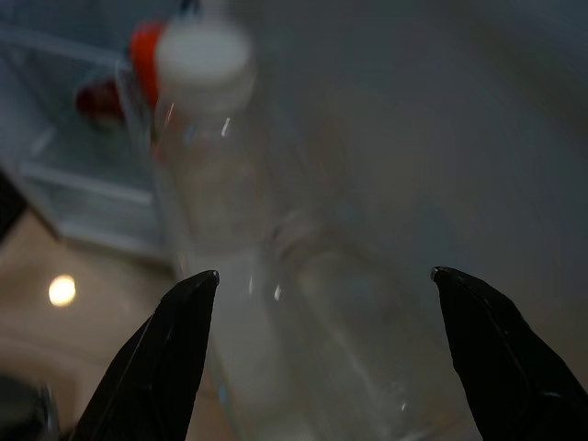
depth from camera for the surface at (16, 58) about 569 mm
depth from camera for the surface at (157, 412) about 69 mm
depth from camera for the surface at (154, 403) about 68 mm
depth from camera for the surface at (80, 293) about 842 mm
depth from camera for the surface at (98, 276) about 854 mm
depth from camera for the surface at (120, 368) about 70 mm
